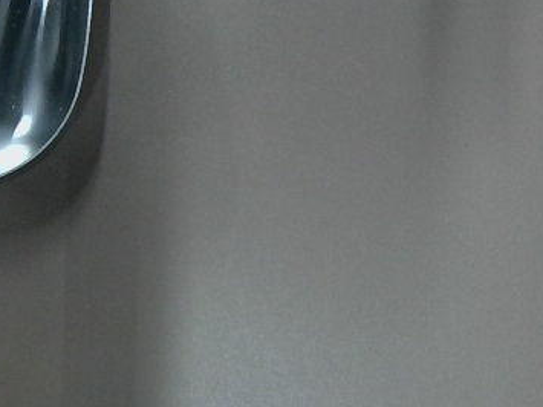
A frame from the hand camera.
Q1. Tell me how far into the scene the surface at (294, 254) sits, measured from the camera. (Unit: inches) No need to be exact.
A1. 10

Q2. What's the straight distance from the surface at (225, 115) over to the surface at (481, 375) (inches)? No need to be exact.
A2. 5

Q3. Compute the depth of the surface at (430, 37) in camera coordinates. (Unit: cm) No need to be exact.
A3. 25

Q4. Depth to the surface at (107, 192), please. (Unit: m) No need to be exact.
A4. 0.25

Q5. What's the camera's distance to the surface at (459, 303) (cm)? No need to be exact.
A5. 26

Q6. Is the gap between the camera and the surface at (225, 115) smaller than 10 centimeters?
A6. no

